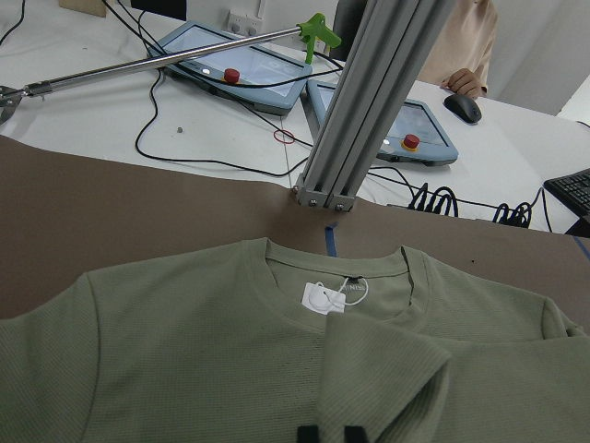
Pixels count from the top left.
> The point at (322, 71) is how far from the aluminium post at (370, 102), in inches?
Roughly 25.8 inches in a straight line.
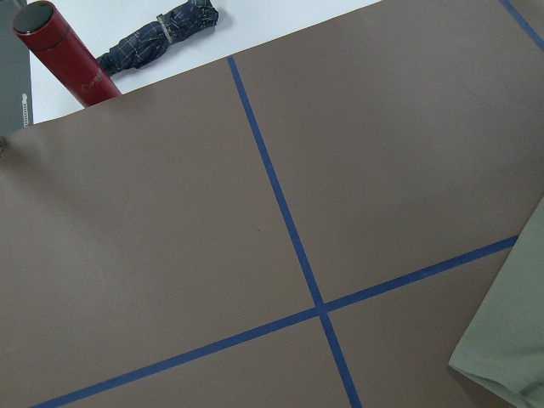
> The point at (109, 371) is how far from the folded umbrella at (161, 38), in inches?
Roughly 22.8 inches in a straight line.
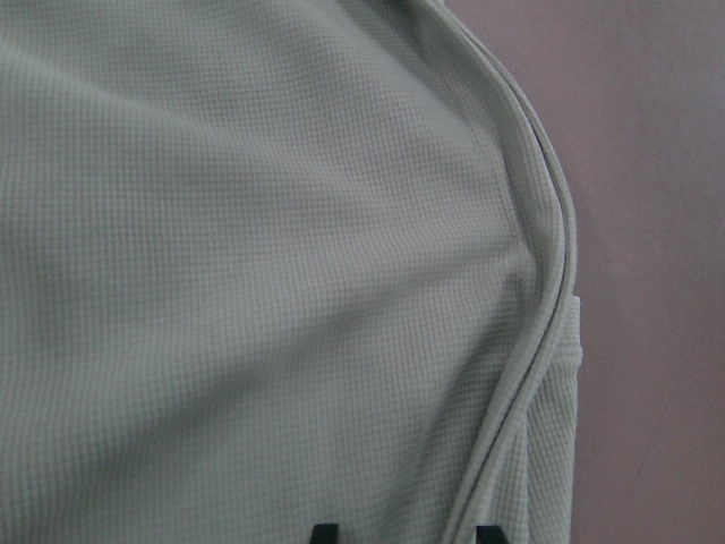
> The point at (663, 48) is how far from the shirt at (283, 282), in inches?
Roughly 8.6 inches in a straight line.
